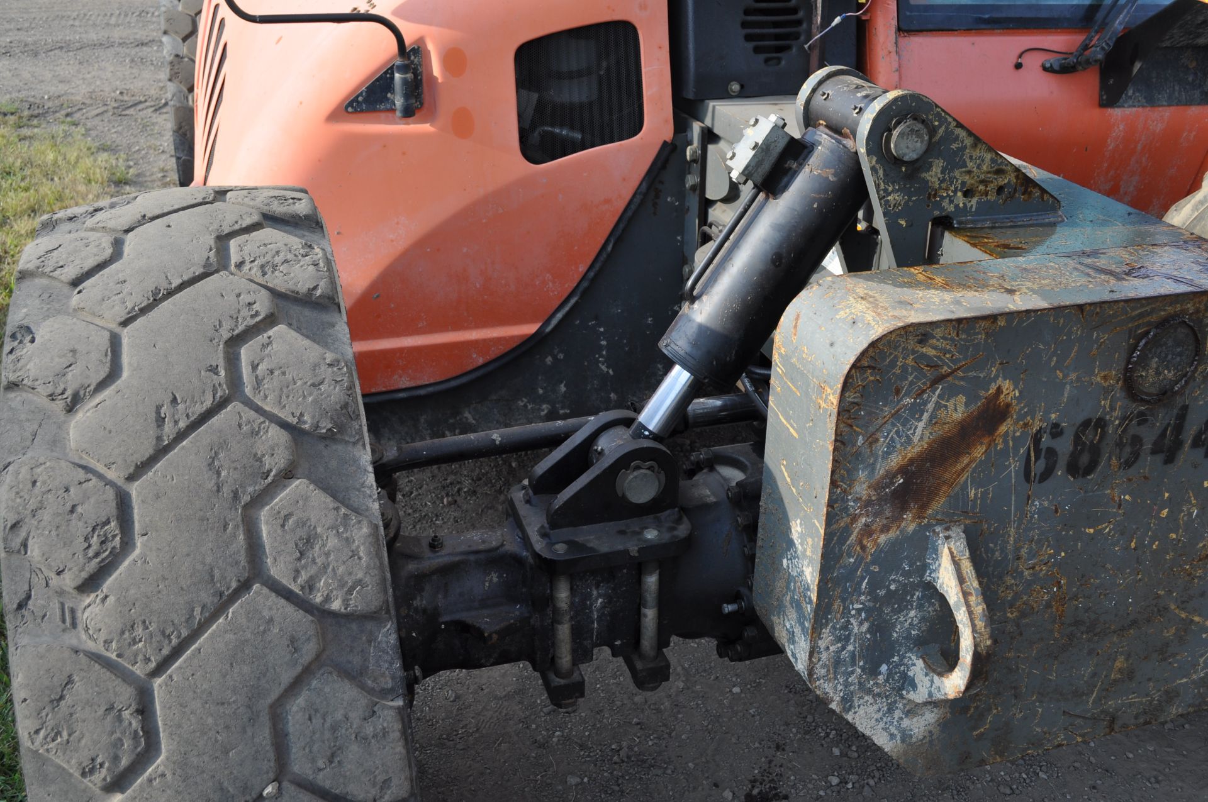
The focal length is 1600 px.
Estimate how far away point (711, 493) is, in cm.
203.6
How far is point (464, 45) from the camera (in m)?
2.250
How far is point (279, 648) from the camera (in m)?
1.605
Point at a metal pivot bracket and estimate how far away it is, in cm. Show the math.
Position in the image: (921, 166)
Edges: (802, 89), (1058, 221)
Size in the image = √((1058 − 802)² + (221 − 89)²) = 288 px
Real size ≈ 33.0 cm
Depth = focal length × real size / size in the image = 1600 × 33.0 / 288 = 183.3 cm
